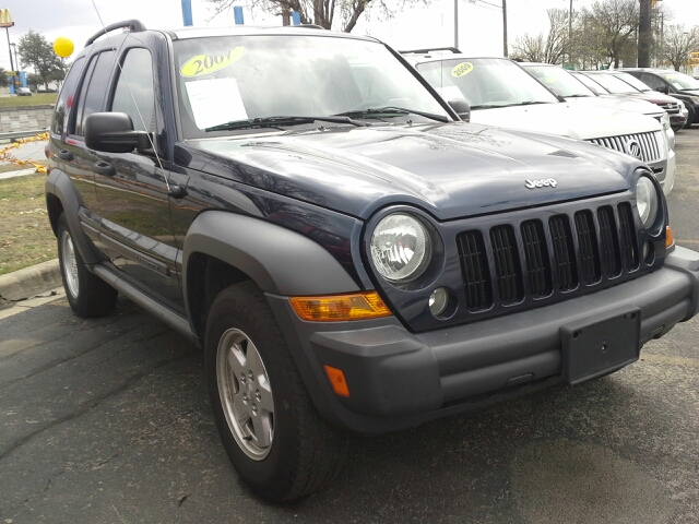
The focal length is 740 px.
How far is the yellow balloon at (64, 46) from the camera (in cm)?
396.3
